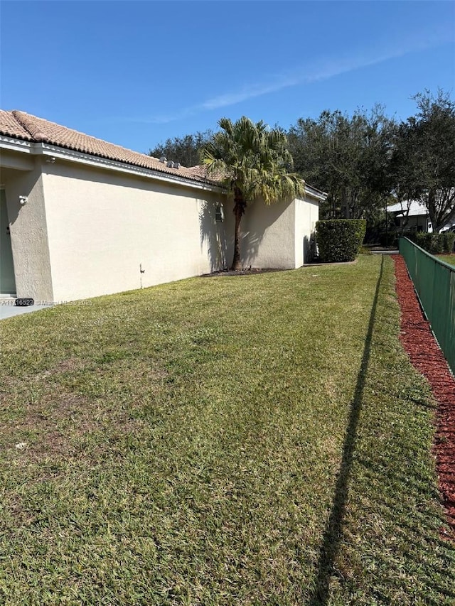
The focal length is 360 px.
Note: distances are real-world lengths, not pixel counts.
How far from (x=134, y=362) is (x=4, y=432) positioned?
174cm

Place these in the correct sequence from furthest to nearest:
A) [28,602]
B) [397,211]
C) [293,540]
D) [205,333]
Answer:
[397,211] > [205,333] > [293,540] > [28,602]

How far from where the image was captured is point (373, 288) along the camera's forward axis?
1008 cm

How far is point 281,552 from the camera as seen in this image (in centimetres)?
199

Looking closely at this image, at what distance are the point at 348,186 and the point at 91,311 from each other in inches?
926

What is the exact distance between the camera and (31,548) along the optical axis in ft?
6.68

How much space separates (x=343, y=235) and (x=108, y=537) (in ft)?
54.5

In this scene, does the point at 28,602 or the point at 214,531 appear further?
the point at 214,531

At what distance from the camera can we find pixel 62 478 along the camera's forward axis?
261 centimetres

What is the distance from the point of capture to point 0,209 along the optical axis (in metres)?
9.07

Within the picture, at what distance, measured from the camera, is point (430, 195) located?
77.0 ft

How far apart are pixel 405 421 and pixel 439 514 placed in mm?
1089

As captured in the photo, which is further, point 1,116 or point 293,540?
point 1,116

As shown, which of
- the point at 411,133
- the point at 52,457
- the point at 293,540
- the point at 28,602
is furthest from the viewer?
the point at 411,133

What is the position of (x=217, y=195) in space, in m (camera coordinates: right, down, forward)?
(-0.43, -4.51, 15.28)

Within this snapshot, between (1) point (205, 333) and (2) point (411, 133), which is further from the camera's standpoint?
(2) point (411, 133)

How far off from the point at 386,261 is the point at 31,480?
17.5 m

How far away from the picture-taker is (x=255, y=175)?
13.7 m

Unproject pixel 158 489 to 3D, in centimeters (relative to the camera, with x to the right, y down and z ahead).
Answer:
(-47, 127, 248)

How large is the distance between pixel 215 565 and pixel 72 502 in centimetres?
106

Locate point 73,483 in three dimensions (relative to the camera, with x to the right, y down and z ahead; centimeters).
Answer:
(-108, 127, 255)

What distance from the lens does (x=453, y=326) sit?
4.11 meters

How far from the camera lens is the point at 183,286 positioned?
1130cm
